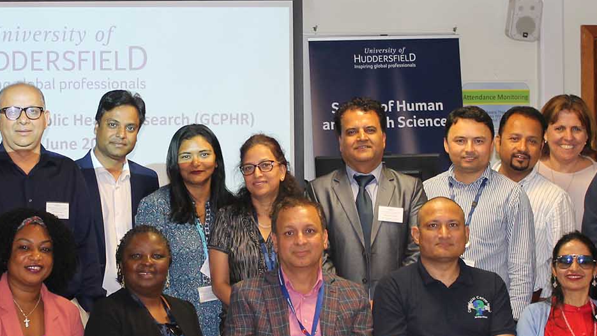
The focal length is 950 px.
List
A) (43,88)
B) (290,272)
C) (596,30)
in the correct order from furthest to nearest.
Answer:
(596,30) → (43,88) → (290,272)

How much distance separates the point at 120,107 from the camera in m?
4.35

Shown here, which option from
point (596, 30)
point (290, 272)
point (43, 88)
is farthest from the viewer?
point (596, 30)

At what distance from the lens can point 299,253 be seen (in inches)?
142

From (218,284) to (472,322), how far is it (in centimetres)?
102

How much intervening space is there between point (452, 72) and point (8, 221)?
3996mm

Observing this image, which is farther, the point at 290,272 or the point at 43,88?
the point at 43,88

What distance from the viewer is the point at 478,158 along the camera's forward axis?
13.4 feet

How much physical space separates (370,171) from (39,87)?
2.85 metres

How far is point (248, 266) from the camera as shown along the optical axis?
3.89m

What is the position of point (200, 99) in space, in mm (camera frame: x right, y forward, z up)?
(-647, 6291, 454)

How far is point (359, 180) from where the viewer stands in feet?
13.5

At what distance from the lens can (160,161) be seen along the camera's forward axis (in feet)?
20.6

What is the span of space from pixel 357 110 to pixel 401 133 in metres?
2.62

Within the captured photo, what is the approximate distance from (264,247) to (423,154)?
293cm

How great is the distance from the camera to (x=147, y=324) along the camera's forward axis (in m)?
3.58

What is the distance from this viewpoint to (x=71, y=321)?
3582 mm

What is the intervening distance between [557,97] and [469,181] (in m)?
0.74

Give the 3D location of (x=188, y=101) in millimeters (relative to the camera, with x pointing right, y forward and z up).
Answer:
(-726, 6277, 441)

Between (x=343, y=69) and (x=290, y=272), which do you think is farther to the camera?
(x=343, y=69)

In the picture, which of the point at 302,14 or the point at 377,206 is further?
the point at 302,14

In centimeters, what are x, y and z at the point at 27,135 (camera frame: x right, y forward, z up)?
(-115, 397, 14)

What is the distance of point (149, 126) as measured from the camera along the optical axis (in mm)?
6245
